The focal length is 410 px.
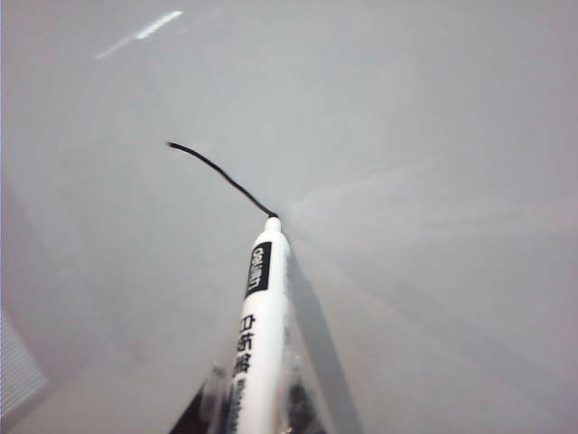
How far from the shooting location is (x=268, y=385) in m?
0.100
